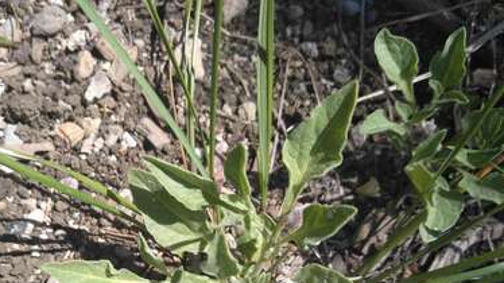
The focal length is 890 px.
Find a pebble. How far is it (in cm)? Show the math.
Pixel: (49, 22)
Opposite edges: (33, 31), (65, 11)
Apparent span = sqrt((65 - 33)^2 + (31 - 11)^2) = 38 px
Physical span: about 1.5 cm
Depth = focal length * physical span / apparent span = 890 * 1.5 / 38 = 35.1 cm
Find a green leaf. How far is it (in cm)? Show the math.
Pixel: (318, 142)
Opposite edges: (282, 212), (355, 81)
Apparent span = sqrt((355 - 282)^2 + (212 - 81)^2) = 150 px
Physical span: about 4.6 cm
Depth = focal length * physical span / apparent span = 890 * 4.6 / 150 = 27.3 cm
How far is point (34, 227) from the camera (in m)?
0.329
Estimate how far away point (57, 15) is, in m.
0.354
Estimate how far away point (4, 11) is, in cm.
35.4
